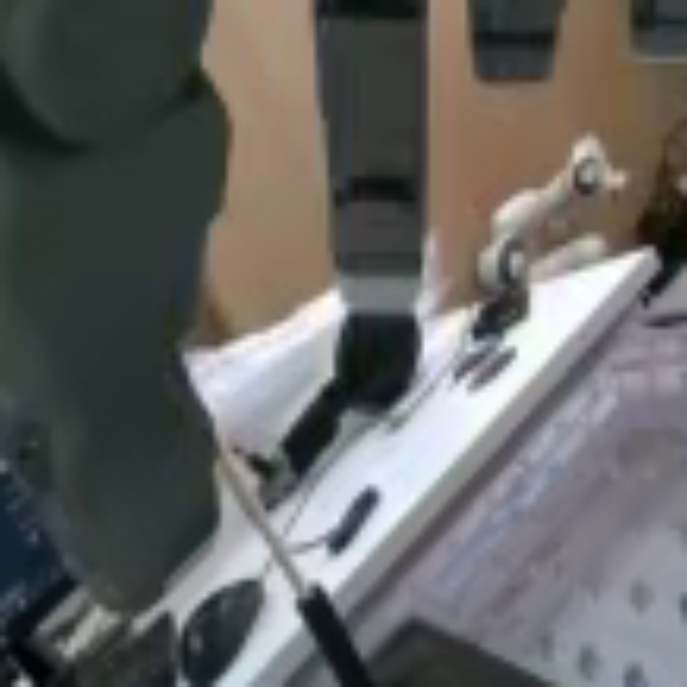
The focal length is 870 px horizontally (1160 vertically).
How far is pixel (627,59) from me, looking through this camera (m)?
3.206 metres
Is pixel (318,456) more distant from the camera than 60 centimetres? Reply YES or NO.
YES
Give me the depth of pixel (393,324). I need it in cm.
104.6 centimetres
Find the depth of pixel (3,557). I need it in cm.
98.9 centimetres
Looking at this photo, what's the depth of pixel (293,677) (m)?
0.683 metres
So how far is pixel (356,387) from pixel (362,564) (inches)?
13.6 inches
